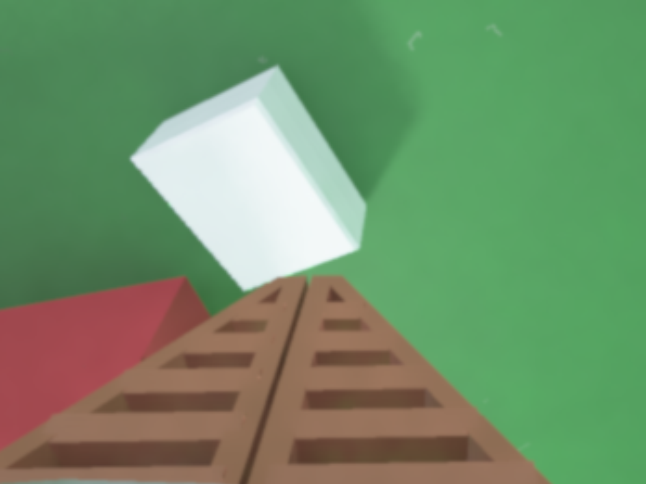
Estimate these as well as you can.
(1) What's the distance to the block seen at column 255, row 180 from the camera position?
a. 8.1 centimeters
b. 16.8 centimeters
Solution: b
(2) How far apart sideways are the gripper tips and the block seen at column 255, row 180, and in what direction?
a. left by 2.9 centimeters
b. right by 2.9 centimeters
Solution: a
